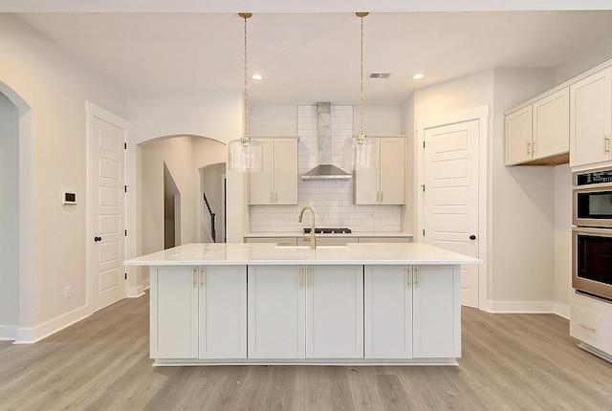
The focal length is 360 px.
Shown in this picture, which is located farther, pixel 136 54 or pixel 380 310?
pixel 136 54

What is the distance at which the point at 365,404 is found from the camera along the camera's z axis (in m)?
2.25

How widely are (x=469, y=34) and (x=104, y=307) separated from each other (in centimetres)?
520

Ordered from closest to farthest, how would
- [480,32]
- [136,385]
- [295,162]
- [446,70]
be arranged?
1. [136,385]
2. [480,32]
3. [446,70]
4. [295,162]

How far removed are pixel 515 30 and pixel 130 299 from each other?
5.57 metres

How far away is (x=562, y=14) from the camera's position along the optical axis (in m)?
3.11

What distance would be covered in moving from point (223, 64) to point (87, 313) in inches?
130

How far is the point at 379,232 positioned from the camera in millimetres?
5684

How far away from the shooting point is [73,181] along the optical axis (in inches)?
156

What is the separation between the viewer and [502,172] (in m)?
4.31

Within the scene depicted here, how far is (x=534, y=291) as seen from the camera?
4.29 metres

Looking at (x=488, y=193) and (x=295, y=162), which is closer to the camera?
(x=488, y=193)

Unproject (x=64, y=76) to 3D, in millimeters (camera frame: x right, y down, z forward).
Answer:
(-2596, -1383, 3838)

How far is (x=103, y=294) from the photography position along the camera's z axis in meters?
4.54

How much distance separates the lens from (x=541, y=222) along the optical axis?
4270mm

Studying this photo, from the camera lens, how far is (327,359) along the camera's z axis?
9.21 feet

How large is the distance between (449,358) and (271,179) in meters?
3.55

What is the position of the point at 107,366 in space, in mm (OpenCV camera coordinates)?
(-1574, 1278, 2832)

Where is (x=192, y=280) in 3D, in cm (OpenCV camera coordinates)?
(-88, 59, 278)

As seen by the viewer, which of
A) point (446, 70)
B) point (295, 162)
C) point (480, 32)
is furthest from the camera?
point (295, 162)

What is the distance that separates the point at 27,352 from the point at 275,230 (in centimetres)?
345

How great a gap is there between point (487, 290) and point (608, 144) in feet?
7.11

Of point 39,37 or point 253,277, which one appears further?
point 39,37
